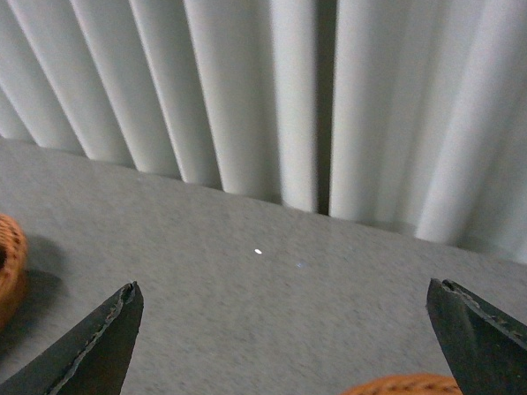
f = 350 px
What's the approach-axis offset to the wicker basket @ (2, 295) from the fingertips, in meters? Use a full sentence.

Depth-wise, along the approach, the wicker basket @ (2, 295) lies in front of the fingers by 0.20m.

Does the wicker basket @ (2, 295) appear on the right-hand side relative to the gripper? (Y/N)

N

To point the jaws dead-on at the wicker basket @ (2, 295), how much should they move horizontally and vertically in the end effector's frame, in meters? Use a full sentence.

To center the wicker basket @ (2, 295) on the tool axis, the gripper moves 0.27m to the left and 0.20m down.

